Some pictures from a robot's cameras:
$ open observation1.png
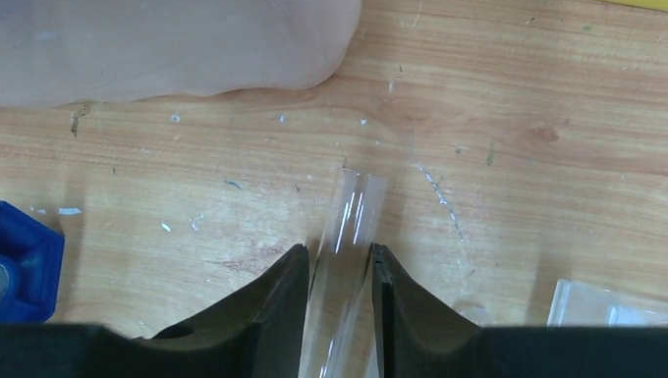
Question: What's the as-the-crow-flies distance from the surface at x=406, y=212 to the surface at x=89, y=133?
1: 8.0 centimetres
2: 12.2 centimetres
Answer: 2

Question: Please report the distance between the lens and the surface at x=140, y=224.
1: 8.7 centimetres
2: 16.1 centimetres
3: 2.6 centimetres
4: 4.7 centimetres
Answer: 2

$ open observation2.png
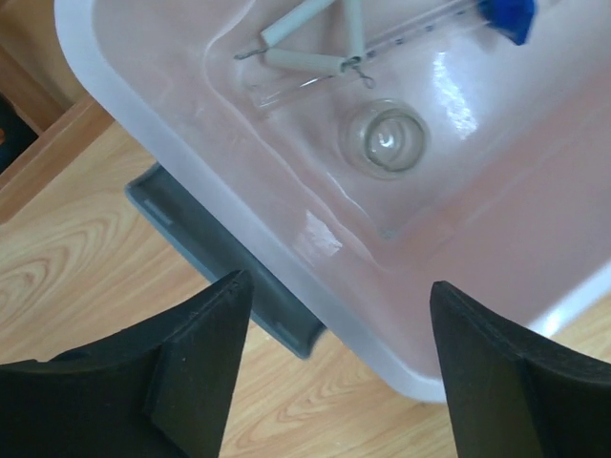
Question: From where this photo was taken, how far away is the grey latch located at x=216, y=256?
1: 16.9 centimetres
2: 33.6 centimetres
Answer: 1

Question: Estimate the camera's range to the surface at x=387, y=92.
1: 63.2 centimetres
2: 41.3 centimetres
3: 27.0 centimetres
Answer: 3

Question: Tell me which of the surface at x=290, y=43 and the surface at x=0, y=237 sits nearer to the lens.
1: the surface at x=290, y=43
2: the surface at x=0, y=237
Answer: 1

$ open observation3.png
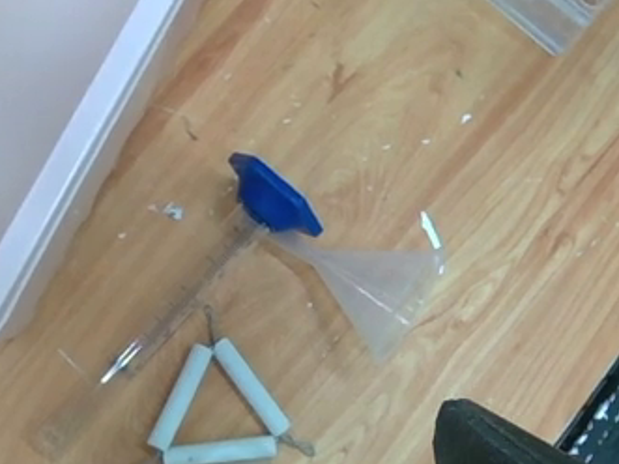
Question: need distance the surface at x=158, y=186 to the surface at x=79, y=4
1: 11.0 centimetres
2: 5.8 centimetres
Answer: 1

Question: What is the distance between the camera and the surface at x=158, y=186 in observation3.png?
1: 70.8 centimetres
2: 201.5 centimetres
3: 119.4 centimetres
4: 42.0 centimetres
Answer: 4

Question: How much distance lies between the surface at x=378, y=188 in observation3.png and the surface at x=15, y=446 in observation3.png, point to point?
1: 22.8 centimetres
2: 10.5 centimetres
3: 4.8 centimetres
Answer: 1

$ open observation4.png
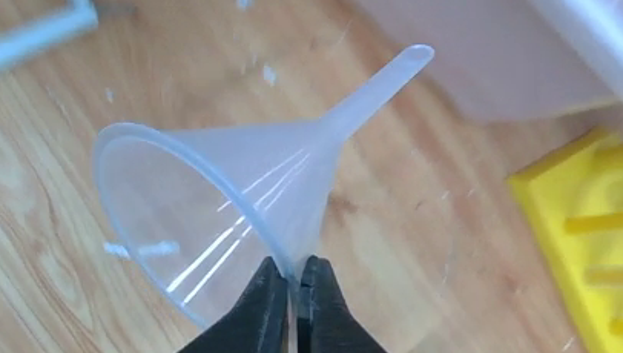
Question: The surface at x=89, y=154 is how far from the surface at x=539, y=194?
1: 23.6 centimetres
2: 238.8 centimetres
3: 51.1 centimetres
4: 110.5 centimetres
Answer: 1

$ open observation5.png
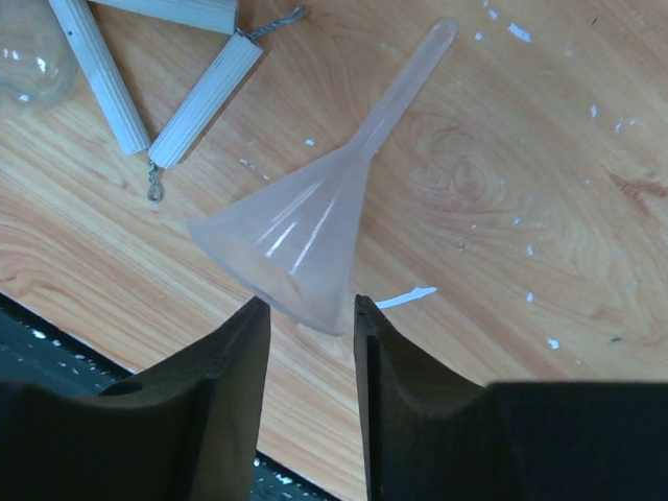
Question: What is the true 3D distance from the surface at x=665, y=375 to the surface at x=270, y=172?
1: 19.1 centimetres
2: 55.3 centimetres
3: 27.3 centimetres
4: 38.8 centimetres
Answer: 1

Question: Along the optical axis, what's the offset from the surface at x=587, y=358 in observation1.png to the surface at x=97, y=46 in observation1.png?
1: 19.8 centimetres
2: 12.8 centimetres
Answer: 2

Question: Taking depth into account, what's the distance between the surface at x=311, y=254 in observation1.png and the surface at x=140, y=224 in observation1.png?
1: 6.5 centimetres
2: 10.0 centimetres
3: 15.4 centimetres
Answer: 1

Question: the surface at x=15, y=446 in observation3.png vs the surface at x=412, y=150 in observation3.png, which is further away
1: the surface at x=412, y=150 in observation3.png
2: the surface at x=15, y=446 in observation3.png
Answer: 1

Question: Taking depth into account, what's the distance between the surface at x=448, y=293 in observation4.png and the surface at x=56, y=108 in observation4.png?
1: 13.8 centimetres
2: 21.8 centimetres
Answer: 2

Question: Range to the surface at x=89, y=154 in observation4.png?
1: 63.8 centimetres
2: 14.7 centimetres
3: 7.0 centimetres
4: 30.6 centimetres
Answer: 4

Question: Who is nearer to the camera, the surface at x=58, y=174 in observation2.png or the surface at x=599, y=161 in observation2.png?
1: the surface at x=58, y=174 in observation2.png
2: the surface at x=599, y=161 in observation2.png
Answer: 2

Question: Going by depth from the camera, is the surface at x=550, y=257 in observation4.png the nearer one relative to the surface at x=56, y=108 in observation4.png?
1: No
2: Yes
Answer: 1

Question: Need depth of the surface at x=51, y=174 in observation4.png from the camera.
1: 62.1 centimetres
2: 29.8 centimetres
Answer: 2

